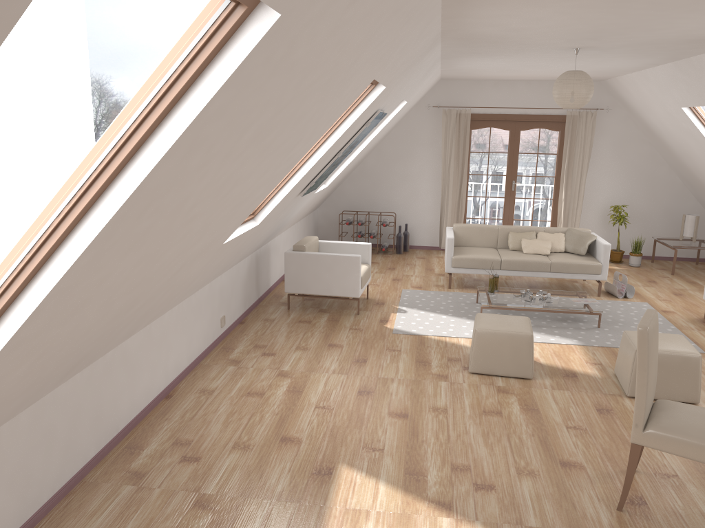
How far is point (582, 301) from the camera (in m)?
6.319
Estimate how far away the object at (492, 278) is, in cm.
649.5
